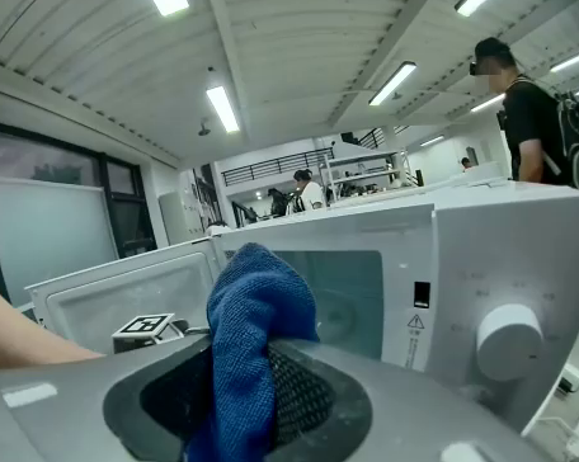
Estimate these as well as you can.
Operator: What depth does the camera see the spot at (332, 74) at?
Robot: about 2.35 m
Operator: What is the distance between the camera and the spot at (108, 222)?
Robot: about 1.84 m
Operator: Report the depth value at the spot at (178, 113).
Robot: about 2.19 m
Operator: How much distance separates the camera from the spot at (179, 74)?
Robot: about 1.52 m
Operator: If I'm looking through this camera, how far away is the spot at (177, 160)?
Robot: about 3.64 m
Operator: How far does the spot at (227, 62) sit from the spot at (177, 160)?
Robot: about 2.84 m
